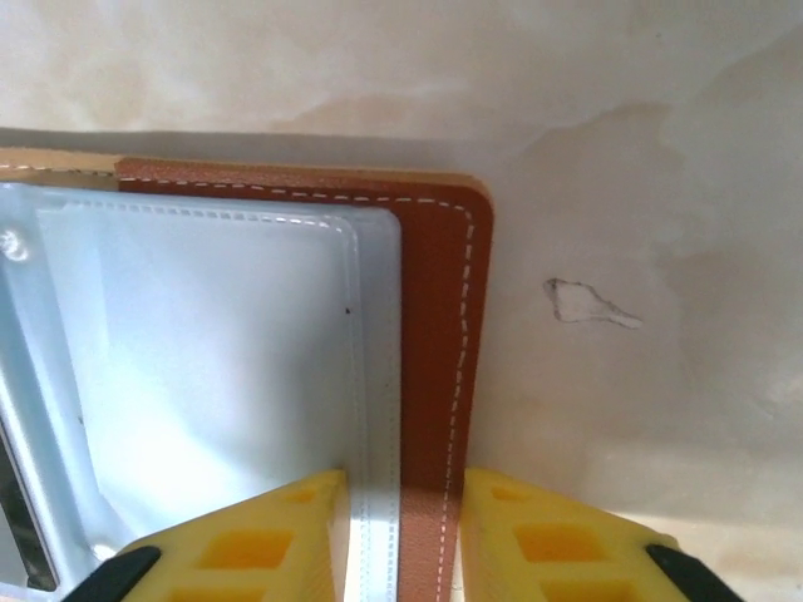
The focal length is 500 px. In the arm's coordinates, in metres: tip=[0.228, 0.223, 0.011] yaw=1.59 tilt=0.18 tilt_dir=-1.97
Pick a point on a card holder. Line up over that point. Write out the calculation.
Card holder: at (207, 363)
Going straight down, the gripper lands at: (405, 491)
Gap right in the picture ≈ -0.036 m
Gap up in the picture ≈ 0.025 m
Picture right, in the arm's axes = (cos(yaw), sin(yaw)) = (cos(1.59), sin(1.59)) = (-0.019, 1.000)
Picture up, in the arm's axes = (-sin(yaw), cos(yaw)) = (-1.000, -0.019)
Move = gap right × picture right + gap up × picture up = -0.036 × (-0.019, 1.000) + 0.025 × (-1.000, -0.019) = (-0.024, -0.036) m
Target = tip + move = (0.228, 0.223) + (-0.024, -0.036) = (0.204, 0.187) m
Length of the move = √((-0.024)² + (-0.036)²) = 0.043 m
Already lined up (within 0.02 m)? 0.043 ≥ 0.02, so no
